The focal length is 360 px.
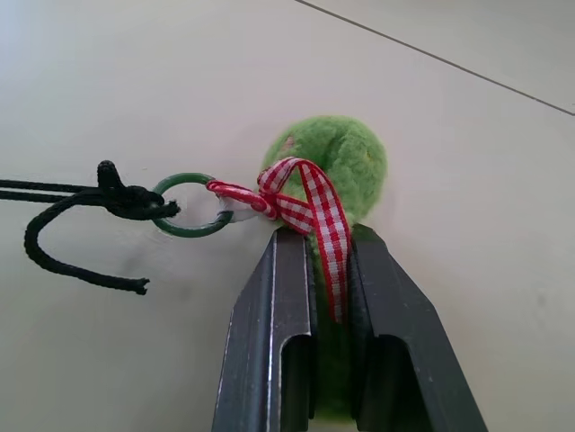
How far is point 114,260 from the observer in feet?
0.30

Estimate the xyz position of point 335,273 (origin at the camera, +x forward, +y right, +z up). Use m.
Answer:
(0.073, 0.010, -0.012)

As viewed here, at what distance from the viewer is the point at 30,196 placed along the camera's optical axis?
0.09 m

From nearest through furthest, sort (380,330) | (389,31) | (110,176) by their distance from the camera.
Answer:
(380,330)
(110,176)
(389,31)

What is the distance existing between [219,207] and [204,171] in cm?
1.6

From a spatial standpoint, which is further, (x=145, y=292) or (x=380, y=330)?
(x=145, y=292)

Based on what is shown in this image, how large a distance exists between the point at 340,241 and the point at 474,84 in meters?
0.14

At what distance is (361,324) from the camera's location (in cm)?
6.1

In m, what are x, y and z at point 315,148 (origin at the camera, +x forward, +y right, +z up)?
(0.101, 0.009, 0.019)

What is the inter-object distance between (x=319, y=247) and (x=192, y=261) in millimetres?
38

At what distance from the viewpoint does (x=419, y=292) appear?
6.5cm

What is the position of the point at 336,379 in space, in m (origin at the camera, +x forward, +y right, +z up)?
(0.068, 0.010, -0.031)

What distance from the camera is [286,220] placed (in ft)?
0.28

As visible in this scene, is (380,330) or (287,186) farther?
(287,186)

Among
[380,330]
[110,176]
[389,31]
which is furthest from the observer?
[389,31]

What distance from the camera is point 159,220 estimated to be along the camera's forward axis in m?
0.09

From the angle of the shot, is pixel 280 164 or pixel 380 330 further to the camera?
pixel 280 164

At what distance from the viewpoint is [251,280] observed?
0.07 meters

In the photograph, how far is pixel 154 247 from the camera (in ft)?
0.31

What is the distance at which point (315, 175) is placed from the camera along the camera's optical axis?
82 millimetres

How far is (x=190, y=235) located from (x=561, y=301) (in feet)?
0.36

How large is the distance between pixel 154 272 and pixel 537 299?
10.9cm

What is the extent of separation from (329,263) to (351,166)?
34mm
